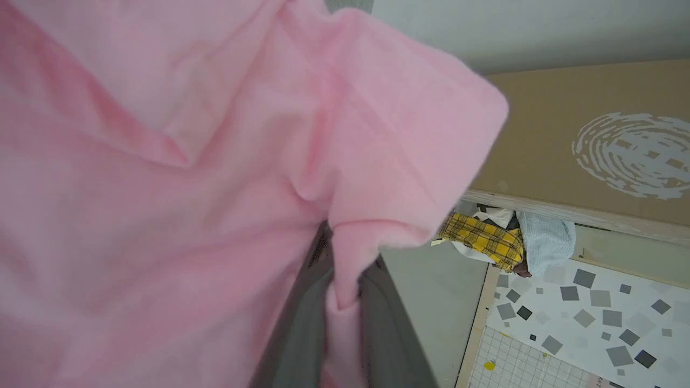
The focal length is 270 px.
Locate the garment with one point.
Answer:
[161,189]

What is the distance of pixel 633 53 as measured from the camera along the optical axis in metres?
0.369
